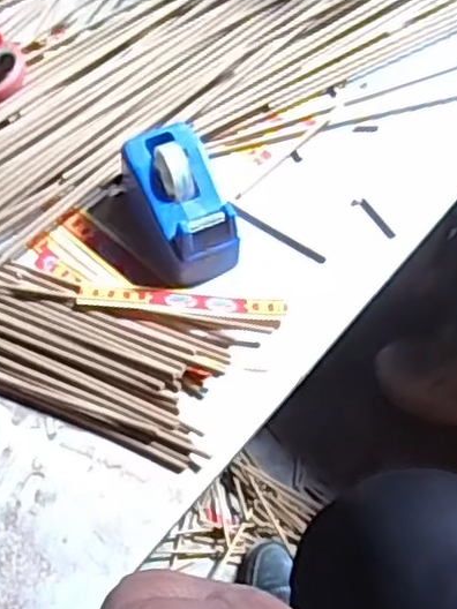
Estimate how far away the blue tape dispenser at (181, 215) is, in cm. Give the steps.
Opposite edges: (143, 133), (208, 281)
Actual size ≈ 11.1 cm
Size in the image = √((208 - 143)² + (281 - 133)²) = 162 px
Focal length ≈ 760 px
Depth = focal length · actual size / size in the image = 760 · 11.1 / 162 = 52.1 cm
